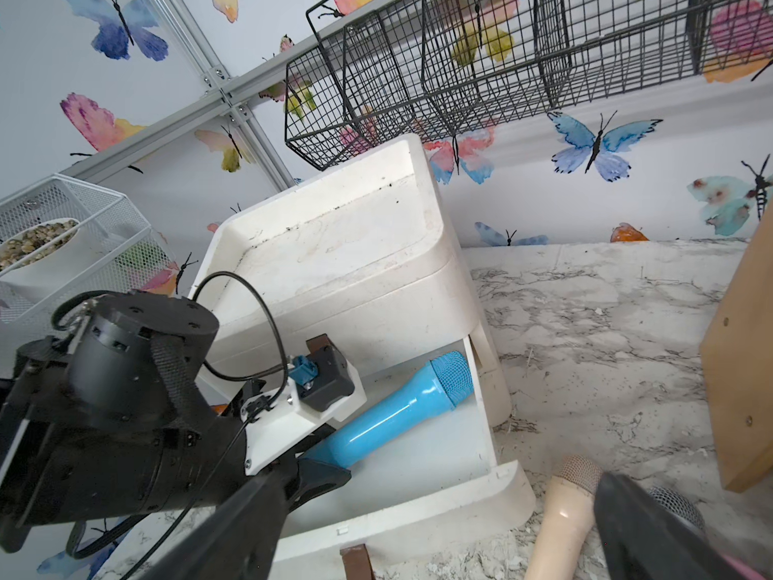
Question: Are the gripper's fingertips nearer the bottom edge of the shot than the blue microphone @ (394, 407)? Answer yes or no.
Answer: yes

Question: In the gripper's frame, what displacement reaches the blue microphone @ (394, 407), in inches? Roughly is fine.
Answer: left 1 inch, down 4 inches, forward 6 inches

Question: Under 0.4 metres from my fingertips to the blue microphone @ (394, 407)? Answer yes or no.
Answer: yes

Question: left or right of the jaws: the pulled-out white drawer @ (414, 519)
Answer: left

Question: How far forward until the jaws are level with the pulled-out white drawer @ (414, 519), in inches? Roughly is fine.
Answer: 3 inches

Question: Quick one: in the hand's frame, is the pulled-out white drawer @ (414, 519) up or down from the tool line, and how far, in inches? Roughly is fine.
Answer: down 6 inches

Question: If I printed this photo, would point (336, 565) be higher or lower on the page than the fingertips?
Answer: lower

